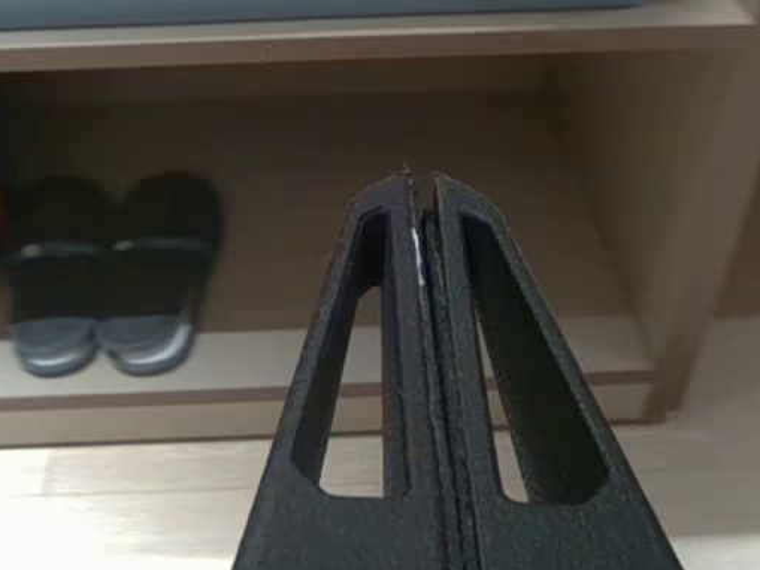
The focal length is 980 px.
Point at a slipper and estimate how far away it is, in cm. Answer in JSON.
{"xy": [169, 226], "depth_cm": 101.3}
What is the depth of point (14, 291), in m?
0.946
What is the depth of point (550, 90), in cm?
122.4
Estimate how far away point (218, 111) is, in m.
1.232
